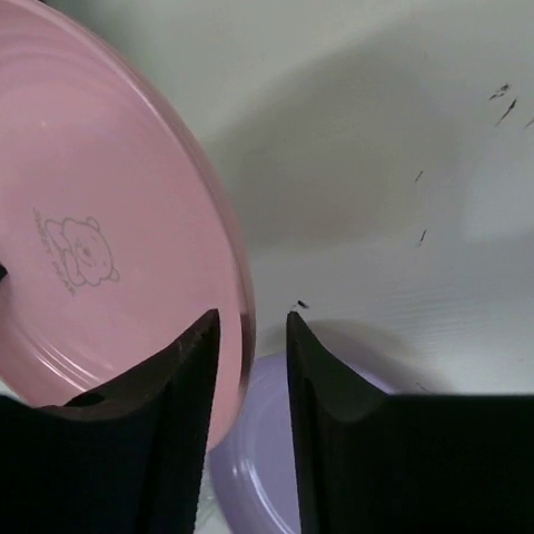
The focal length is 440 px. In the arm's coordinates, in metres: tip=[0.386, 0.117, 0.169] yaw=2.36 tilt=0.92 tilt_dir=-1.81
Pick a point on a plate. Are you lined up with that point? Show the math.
Plate: at (253, 473)
Where the gripper would land if lowered straight down: (397, 270)
Error right in the image ≈ -0.113 m
Error up in the image ≈ -0.178 m
Image right, in the arm's axes = (cos(yaw), sin(yaw)) = (cos(2.36), sin(2.36)) = (-0.710, 0.704)
Image up, in the arm's axes = (-sin(yaw), cos(yaw)) = (-0.704, -0.710)
Move = error right * image right + error up * image up = -0.113 * (-0.710, 0.704) + (-0.178) * (-0.704, -0.710) = (0.206, 0.047) m
Goal = tip + move = (0.386, 0.117) + (0.206, 0.047) = (0.592, 0.164) m
Length of the move = sqrt(0.206^2 + 0.047^2) = 0.211 m
Lined up (within 0.02 m)? 0.211 >= 0.02, so no
